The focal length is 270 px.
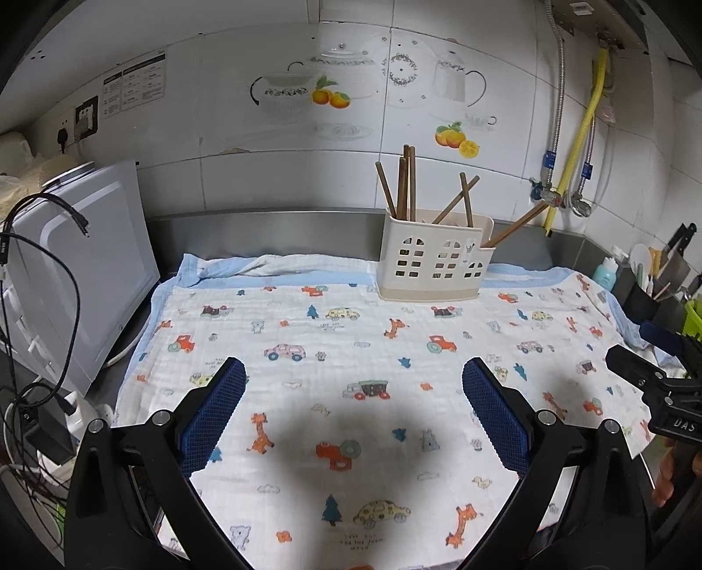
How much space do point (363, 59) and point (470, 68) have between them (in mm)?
206

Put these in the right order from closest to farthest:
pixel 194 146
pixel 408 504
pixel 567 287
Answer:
1. pixel 408 504
2. pixel 194 146
3. pixel 567 287

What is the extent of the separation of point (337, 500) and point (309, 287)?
0.34m

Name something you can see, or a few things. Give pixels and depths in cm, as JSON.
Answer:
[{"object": "white cloth", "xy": [307, 368], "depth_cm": 32.0}]

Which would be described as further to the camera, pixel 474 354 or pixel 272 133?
pixel 272 133

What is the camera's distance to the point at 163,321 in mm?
352

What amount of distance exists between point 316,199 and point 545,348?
1.592ft

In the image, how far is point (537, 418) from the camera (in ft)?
0.21

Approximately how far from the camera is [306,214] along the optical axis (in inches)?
18.22

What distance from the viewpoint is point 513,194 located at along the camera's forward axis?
509 millimetres

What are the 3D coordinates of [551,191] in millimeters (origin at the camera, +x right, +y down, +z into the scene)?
(430, -201, 446)

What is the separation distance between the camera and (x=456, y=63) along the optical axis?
347mm

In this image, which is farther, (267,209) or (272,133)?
(267,209)

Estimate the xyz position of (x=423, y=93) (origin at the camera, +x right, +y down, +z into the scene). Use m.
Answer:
(0.124, -0.340, 0.383)

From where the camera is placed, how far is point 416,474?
0.21 meters

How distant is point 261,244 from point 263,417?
1.062 feet

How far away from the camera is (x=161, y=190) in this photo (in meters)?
0.41

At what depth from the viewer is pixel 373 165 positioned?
17.91 inches
